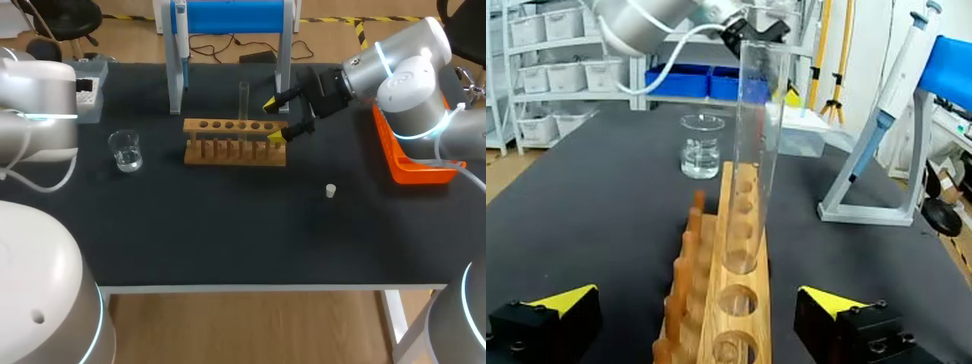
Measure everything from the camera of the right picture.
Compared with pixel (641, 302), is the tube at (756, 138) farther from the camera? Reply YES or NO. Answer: NO.
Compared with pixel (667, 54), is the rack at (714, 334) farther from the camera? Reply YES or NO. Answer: NO.
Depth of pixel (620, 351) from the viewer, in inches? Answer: That's 6.8 in.
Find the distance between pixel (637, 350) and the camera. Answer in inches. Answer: 7.0 in, roughly.
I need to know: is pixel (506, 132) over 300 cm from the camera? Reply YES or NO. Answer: NO.
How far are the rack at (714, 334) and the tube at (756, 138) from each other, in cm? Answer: It's about 9.4 cm.
